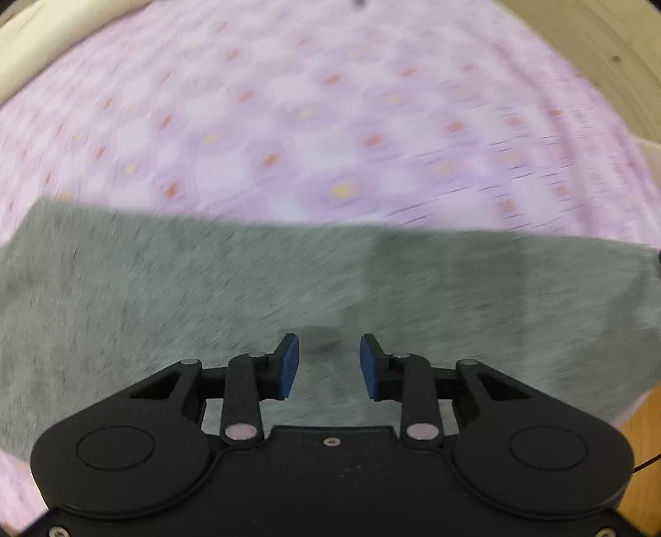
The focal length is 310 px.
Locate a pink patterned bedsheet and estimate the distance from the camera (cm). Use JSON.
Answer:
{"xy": [288, 123], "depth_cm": 22.2}

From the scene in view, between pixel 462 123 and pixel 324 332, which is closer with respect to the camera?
pixel 324 332

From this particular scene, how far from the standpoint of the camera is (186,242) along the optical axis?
0.189 m

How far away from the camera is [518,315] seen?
189 millimetres

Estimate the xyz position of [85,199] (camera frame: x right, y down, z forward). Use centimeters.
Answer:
(-21.7, -6.2, 19.6)

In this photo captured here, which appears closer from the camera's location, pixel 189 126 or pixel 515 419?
pixel 515 419

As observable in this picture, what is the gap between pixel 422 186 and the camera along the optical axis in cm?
21.4

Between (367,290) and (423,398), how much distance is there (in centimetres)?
11.8

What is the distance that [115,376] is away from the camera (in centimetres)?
16.1

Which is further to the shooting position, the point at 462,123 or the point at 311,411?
the point at 462,123

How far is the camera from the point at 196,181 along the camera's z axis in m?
0.203

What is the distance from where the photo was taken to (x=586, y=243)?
0.210 meters

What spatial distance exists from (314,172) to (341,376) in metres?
0.138

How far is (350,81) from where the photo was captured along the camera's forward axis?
0.240 m

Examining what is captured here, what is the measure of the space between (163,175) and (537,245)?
29.9 cm

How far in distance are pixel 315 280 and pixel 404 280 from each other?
57 millimetres

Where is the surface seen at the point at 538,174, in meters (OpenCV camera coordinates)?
(0.189, -0.090, 0.229)

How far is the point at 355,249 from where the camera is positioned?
7.73 inches
